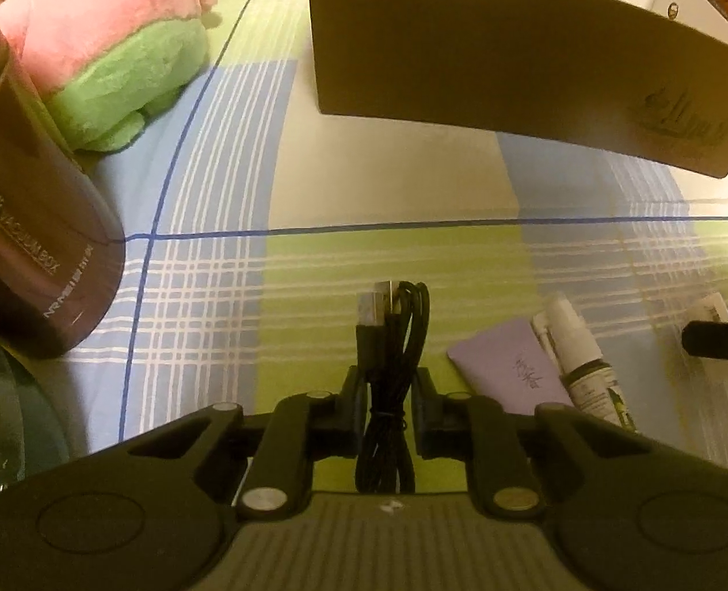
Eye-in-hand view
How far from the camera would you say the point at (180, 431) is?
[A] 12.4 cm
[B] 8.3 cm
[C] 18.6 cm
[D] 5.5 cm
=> [B] 8.3 cm
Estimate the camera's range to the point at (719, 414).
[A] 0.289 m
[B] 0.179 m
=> [B] 0.179 m
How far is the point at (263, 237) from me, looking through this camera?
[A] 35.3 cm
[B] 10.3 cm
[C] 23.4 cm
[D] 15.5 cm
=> [C] 23.4 cm
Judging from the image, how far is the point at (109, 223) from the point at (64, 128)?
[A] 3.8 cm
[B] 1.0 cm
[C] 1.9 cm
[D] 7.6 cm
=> [D] 7.6 cm
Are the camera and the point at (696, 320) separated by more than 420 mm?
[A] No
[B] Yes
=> [A] No
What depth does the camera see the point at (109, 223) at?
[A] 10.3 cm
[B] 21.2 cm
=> [B] 21.2 cm
